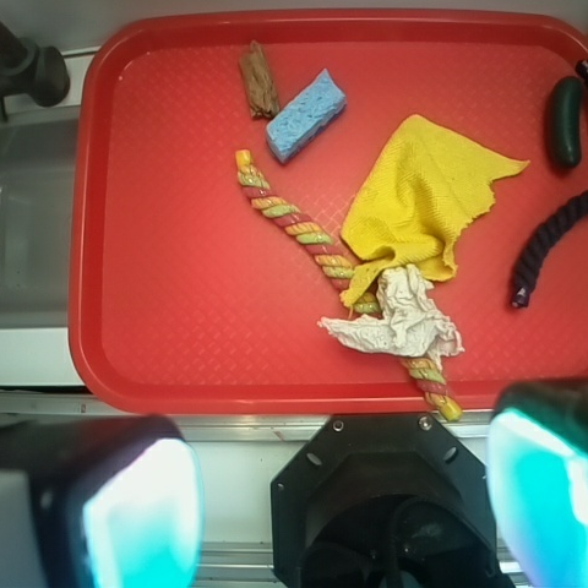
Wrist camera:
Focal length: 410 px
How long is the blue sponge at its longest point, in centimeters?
6.7
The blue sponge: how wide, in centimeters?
2.8
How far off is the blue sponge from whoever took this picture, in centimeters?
28.3
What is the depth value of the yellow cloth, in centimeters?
27.3
